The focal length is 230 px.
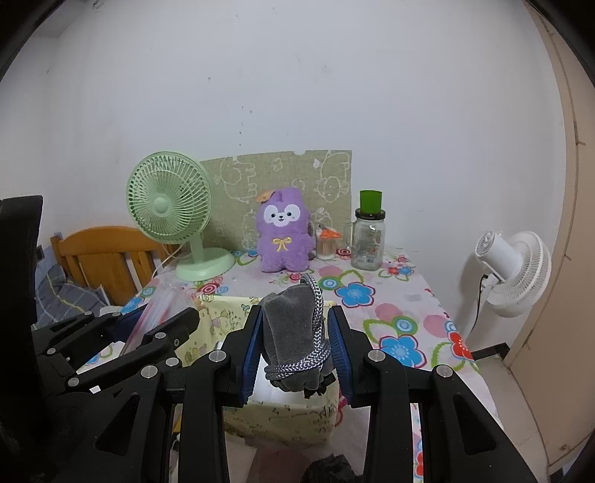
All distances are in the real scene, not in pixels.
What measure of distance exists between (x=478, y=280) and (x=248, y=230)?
0.860 m

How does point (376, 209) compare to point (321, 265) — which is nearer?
point (376, 209)

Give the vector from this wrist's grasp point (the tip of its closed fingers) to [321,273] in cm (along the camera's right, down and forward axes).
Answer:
(6.0, 0.8, 40.5)

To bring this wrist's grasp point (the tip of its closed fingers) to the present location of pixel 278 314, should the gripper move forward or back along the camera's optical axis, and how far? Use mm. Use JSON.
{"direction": "back", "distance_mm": 27}

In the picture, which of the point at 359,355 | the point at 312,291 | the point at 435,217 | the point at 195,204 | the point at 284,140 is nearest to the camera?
the point at 359,355

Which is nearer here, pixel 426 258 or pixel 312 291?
pixel 312 291

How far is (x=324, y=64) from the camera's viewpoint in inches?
17.63

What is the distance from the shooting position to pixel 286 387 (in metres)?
0.105

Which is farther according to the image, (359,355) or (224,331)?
(224,331)

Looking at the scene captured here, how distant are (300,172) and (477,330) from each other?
1058mm

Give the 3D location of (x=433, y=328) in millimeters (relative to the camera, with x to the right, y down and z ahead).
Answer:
(238, 129, 331)

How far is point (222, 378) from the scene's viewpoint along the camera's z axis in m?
0.069

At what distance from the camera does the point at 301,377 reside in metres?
0.099

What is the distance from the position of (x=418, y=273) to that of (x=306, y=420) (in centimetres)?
46.1

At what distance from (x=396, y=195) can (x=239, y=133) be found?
1.541 ft

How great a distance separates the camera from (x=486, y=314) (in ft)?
2.495

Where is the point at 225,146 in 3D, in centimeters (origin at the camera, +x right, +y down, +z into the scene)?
(-19.6, -30.1, 56.7)

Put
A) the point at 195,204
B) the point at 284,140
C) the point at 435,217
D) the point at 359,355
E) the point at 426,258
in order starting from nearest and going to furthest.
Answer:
the point at 359,355
the point at 195,204
the point at 284,140
the point at 435,217
the point at 426,258

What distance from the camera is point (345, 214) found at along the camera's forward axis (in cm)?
62.7

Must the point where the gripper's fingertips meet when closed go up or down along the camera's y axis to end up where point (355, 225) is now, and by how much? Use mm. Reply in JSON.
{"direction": "up", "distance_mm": 104}

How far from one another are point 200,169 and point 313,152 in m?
0.299

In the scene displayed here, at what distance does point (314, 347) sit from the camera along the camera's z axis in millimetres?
100

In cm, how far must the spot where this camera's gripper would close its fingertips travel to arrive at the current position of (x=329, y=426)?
12.3

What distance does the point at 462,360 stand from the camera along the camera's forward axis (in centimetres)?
25.5

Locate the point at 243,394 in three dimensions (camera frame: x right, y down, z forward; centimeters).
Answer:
(-1.8, 4.8, 6.7)

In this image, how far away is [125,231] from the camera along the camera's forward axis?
65.6 cm

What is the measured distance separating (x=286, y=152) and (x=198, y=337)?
1.616ft
